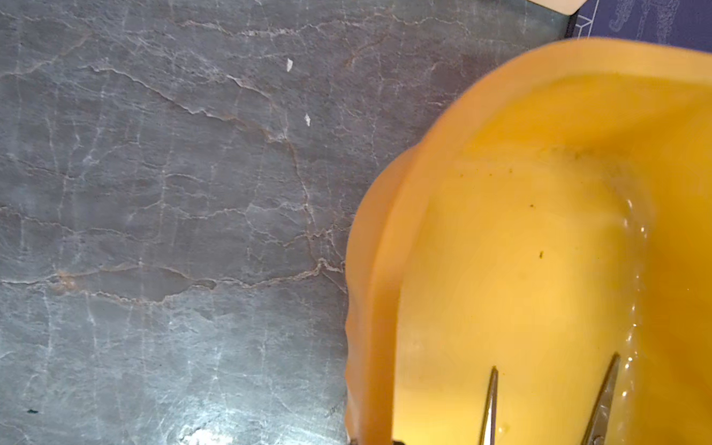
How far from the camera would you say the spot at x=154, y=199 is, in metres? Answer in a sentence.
I'd estimate 0.191m.

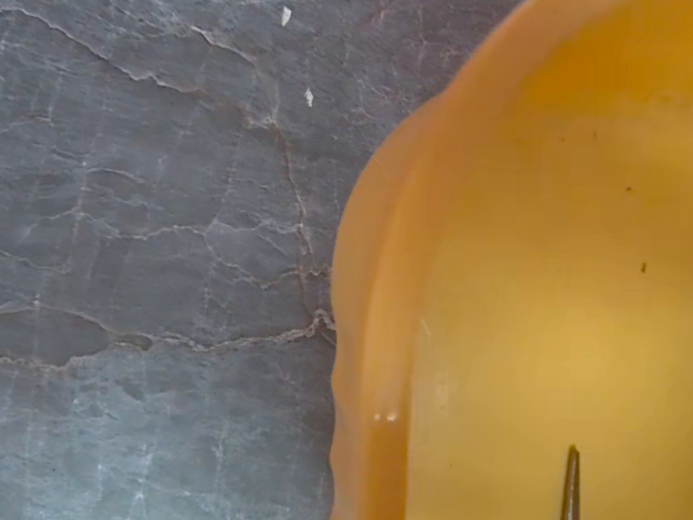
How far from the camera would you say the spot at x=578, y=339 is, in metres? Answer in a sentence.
I'd estimate 0.155m.

